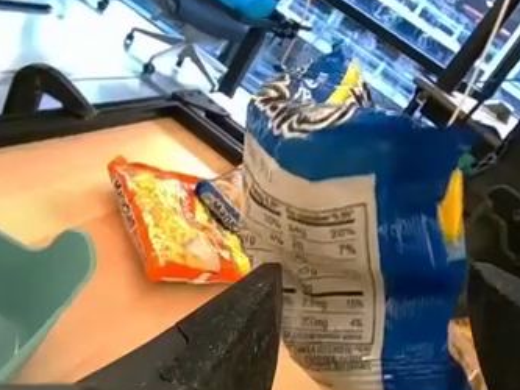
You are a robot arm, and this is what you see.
Query: Which way should the end effector shift to line up with the packet near (188, 250), left or right? Tell me briefly.
Result: Looks like left.
